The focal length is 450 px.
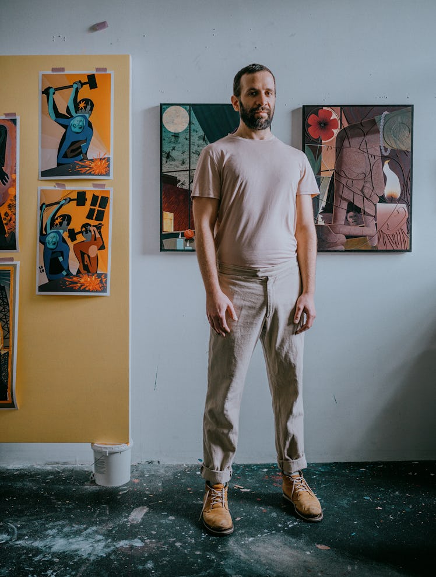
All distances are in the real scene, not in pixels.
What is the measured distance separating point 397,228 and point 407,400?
2.70 feet

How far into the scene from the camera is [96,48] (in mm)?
2051

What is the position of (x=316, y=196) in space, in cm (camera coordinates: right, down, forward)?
(46, -43, 209)

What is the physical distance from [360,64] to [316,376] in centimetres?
148

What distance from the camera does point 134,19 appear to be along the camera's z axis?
6.73 ft

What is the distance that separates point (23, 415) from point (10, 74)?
148 centimetres

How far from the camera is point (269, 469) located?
6.76ft

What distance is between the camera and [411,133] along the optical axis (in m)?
2.06

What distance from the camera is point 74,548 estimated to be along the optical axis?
56.7 inches

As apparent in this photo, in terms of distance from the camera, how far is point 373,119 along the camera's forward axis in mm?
2059

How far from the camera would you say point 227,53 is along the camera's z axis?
206 centimetres

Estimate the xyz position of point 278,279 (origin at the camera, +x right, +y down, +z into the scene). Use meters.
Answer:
(0.22, -0.03, 1.61)

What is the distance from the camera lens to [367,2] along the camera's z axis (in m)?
2.06

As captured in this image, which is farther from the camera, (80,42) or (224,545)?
(80,42)

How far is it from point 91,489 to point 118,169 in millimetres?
1354

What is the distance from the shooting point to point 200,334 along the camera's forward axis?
2.12m

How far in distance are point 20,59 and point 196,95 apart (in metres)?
0.77

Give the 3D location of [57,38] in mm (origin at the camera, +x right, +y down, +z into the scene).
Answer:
(-734, -1142, 2047)

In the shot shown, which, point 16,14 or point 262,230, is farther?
point 16,14

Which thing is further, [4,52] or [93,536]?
[4,52]

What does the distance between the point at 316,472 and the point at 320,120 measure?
160 cm
